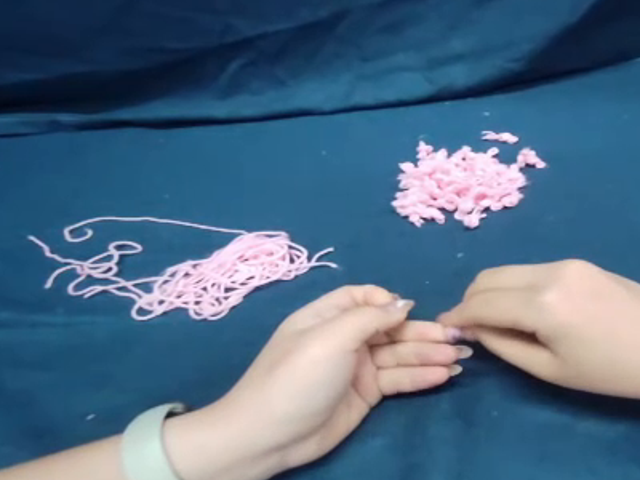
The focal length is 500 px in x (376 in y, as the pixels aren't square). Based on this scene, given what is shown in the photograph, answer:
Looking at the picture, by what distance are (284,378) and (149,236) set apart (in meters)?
0.282

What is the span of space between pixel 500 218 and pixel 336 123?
0.939 feet

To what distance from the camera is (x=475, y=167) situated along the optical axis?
40.9cm

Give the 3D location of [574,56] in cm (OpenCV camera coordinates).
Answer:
(30.4, -29.7, 54.9)

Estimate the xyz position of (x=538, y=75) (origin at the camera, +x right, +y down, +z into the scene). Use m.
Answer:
(0.264, -0.269, 0.565)

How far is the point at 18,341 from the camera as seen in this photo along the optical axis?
0.391m

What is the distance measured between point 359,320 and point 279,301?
12.9cm

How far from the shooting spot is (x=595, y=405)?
0.225 m

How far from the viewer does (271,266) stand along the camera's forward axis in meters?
0.382

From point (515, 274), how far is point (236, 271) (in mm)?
222

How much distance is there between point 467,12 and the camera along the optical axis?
523 millimetres

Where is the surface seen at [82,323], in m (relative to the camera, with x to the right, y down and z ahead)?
(-0.148, 0.073, 0.392)

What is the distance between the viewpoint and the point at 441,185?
400 mm

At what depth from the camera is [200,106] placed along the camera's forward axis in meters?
0.663

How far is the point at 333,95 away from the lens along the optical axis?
612 millimetres

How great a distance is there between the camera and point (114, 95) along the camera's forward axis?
0.711 metres
